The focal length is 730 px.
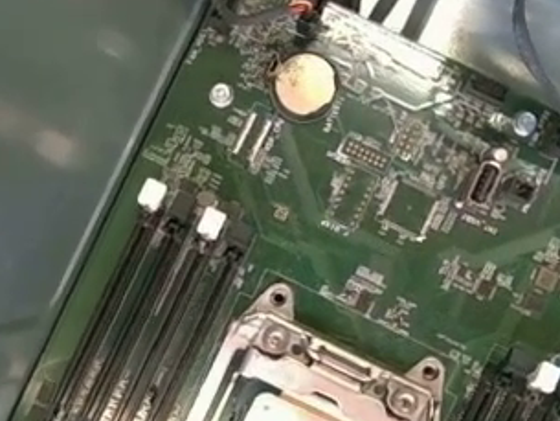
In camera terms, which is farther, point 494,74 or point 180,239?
point 494,74

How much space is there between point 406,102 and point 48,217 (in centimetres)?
12.2

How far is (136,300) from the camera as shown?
9.21 inches

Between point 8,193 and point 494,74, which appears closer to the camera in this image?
point 8,193

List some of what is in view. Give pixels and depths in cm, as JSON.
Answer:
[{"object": "cpu cover", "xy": [346, 364], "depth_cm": 23.2}]

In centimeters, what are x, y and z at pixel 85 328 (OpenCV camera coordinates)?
(-6.3, 3.8, 23.4)

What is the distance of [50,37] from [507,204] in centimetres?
15.8

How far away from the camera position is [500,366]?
0.227 meters

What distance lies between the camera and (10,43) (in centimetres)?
13.3

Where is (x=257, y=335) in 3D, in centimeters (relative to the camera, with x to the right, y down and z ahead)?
(-0.7, 4.1, 23.4)

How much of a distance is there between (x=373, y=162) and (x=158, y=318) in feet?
0.287

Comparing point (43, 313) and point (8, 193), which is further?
point (43, 313)

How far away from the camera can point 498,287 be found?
241 mm

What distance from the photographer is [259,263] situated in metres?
0.241

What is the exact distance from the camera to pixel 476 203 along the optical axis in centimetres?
23.3

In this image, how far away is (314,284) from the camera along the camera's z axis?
0.240m

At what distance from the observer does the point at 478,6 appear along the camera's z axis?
26.3cm

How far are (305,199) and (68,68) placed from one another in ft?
0.327
